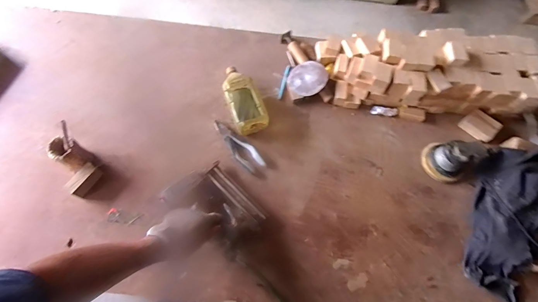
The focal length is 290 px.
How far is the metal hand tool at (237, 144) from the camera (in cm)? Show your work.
Edge pixels: (214, 120), (263, 168)
Actual span across the line of sight: about 19.1 cm
Span in pixels = sqrt((263 - 214)^2 + (168 - 120)^2) = 69 px
Depth = focal length * actual span / span in pixels = 290 * 19.1 / 69 = 80.3 cm
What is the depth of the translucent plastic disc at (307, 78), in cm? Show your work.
Edge pixels: (287, 78), (328, 78)
Actual span across the line of sight: about 12.5 cm
Span in pixels = 328 - 287 = 41 px
Depth = focal length * actual span / span in pixels = 290 * 12.5 / 41 = 88.4 cm
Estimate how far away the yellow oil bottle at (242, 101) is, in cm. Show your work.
Edge pixels: (232, 66), (255, 132)
Actual span across the line of sight: about 20.3 cm
Span in pixels = sqrt((255 - 232)^2 + (132 - 66)^2) = 70 px
Depth = focal length * actual span / span in pixels = 290 * 20.3 / 70 = 84.1 cm
